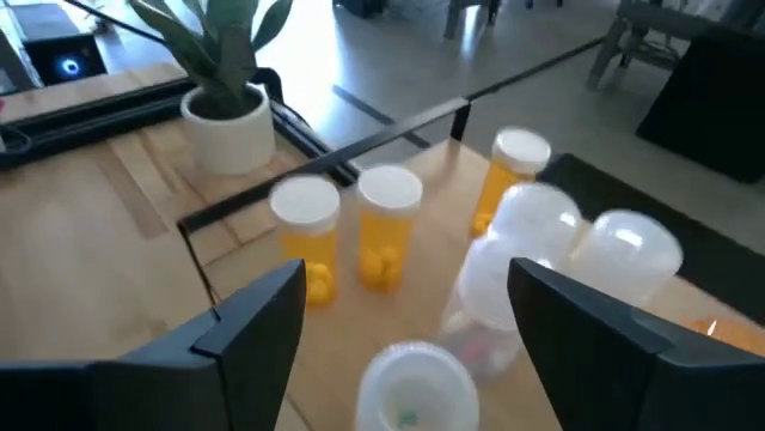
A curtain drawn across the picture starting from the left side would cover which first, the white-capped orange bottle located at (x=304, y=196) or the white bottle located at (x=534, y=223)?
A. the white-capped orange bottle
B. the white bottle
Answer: A. the white-capped orange bottle
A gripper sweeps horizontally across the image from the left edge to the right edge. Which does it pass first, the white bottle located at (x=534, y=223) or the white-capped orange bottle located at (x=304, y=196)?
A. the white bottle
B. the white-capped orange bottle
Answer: B. the white-capped orange bottle
